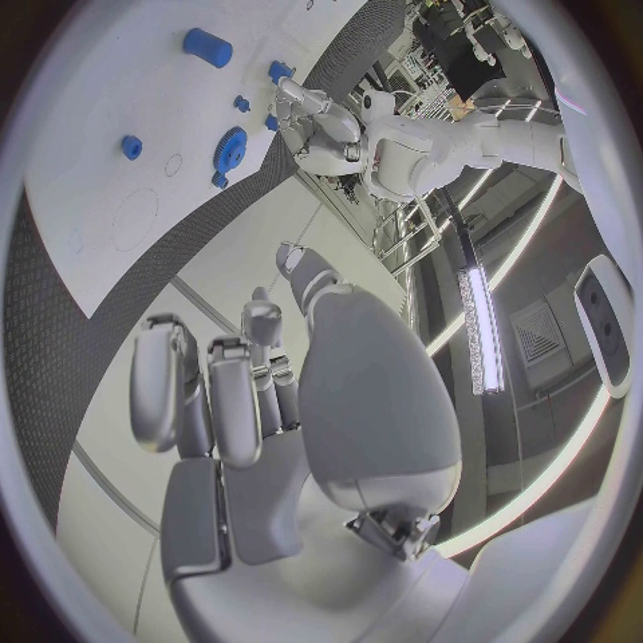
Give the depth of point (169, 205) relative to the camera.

17.3 centimeters

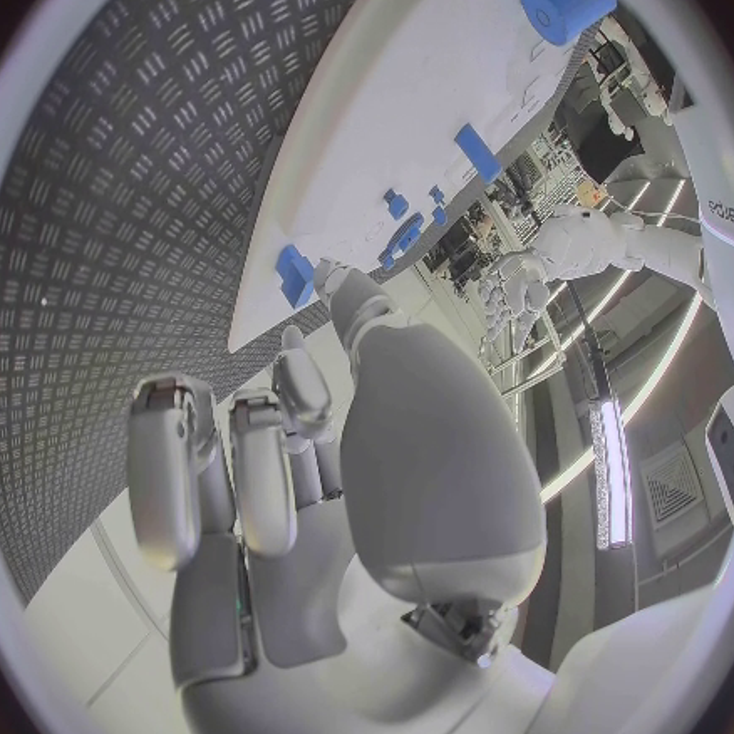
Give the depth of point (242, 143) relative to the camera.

6.1 centimeters

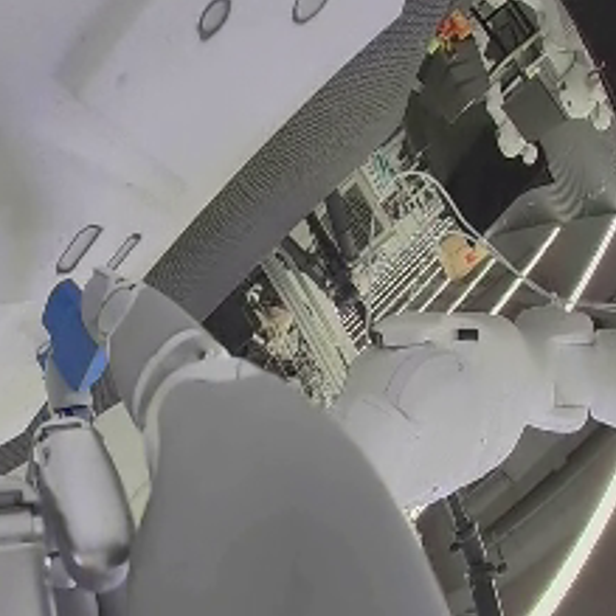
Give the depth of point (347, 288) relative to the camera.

79.5 centimeters

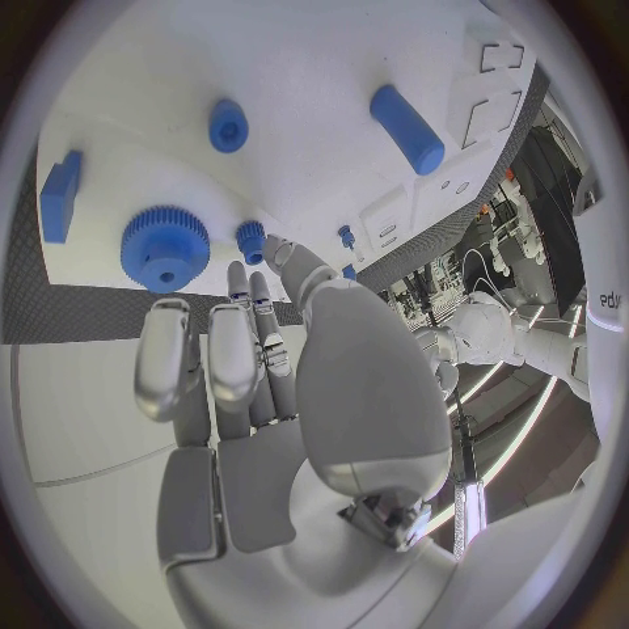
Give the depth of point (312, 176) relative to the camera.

9.9 centimeters

